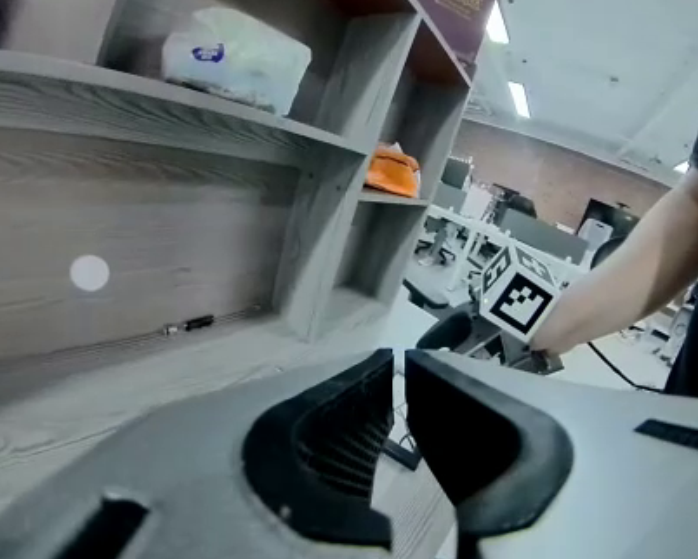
Checking: how far is the surface at [428, 252] from the surface at [400, 342]? around 3.16 m
How far is the surface at [556, 202] from where the picture was taken? around 3.72 m
Depth to the surface at [469, 134], please. around 4.38 m
Which has the larger depth value, the surface at [428, 252] or the surface at [247, 330]? the surface at [428, 252]
How far is the surface at [556, 202] from the surface at [247, 330]? around 5.29 m
Please report the distance between the lens and the surface at [530, 205]. around 2.82 m
Range to the surface at [617, 124]? around 2.26 m
